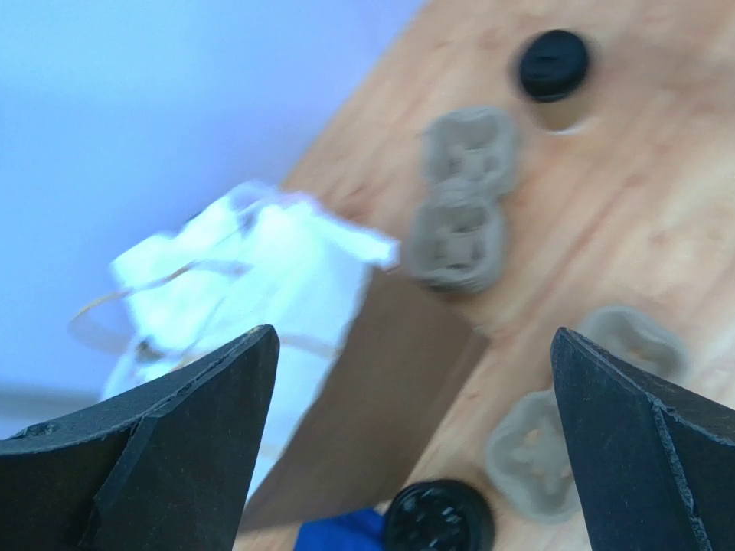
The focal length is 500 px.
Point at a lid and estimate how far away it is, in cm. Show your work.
Position in the image: (553, 62)
Edge pixels: (524, 90), (582, 39)
Span in pixels = √((582 - 524)² + (90 - 39)²) = 77 px
Physical span ≈ 7.6 cm
Distance = focal length · physical span / span in pixels = 500 · 7.6 / 77 = 49.4 cm
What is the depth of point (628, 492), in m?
0.10
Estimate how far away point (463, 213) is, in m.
0.55
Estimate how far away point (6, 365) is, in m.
0.61
